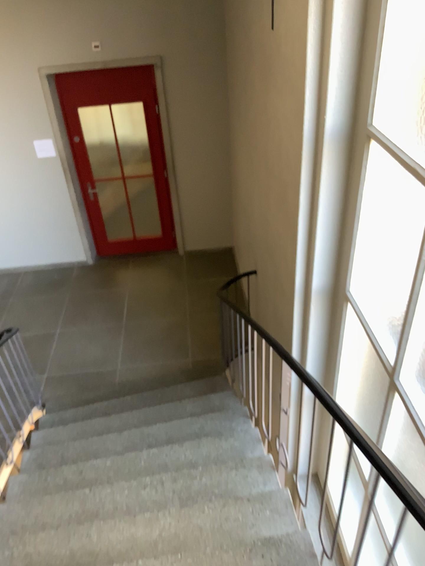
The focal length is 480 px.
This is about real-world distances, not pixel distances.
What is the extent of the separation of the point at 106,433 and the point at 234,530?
1.49 m

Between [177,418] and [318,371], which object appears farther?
[177,418]

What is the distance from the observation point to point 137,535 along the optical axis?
7.57ft

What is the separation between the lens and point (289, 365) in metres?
2.39

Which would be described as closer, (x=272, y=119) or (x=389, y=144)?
(x=389, y=144)

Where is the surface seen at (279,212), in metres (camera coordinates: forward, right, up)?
(2.85, 0.40, 0.39)

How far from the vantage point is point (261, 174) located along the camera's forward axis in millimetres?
3732

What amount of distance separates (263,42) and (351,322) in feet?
6.06

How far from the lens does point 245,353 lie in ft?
11.0

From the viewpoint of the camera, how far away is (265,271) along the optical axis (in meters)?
3.94

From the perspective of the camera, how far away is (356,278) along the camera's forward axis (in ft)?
8.11

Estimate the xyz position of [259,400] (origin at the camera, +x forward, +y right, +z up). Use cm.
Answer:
(324, 32, -84)

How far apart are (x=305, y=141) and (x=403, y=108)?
0.47 meters

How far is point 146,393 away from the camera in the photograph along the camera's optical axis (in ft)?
13.6

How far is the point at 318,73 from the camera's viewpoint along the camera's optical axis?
2.07 m

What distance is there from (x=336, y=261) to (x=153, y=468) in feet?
5.42

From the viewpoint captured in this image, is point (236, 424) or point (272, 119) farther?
point (236, 424)

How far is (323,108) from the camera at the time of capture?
2.11 metres

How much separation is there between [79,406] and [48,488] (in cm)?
126

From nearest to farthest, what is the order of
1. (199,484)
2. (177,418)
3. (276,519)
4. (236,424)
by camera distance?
(276,519) → (199,484) → (236,424) → (177,418)

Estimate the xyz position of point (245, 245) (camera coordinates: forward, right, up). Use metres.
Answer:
(4.79, 0.34, 0.32)

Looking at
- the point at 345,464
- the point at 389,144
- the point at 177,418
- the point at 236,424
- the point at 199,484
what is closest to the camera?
the point at 389,144

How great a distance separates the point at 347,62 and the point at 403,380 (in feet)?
4.40
